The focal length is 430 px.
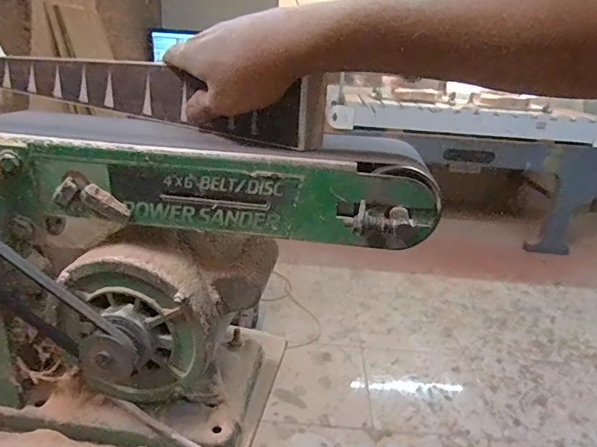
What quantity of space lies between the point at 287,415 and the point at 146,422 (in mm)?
1035

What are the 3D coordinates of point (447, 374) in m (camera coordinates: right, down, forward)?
(0.529, 0.539, 1.525)

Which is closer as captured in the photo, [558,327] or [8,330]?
[8,330]

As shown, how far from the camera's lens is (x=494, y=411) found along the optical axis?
1376 millimetres

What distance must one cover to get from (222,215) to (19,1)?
3.910 ft

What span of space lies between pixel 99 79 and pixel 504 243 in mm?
2666

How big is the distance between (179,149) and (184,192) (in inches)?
1.22

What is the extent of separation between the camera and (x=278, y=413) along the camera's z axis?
1.317 metres

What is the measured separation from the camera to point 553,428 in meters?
1.321

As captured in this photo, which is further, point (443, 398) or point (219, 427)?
point (443, 398)

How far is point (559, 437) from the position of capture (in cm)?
129.1

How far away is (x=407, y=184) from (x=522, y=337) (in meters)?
1.755

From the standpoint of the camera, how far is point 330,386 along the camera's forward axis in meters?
1.407

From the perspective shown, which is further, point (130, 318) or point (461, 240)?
point (461, 240)

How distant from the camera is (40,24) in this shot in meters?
1.583

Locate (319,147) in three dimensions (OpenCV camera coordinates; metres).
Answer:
(0.016, -0.060, 0.340)

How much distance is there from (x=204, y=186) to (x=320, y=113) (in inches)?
4.13

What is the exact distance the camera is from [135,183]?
12.60 inches

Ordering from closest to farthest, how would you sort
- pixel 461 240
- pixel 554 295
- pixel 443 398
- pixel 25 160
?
pixel 25 160 < pixel 443 398 < pixel 554 295 < pixel 461 240

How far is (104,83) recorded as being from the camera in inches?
17.58

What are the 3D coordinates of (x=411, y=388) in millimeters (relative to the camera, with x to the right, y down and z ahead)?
(379, 555, 1435)

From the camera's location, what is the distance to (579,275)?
2.421 m

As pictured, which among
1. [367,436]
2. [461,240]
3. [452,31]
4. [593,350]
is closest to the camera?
[452,31]
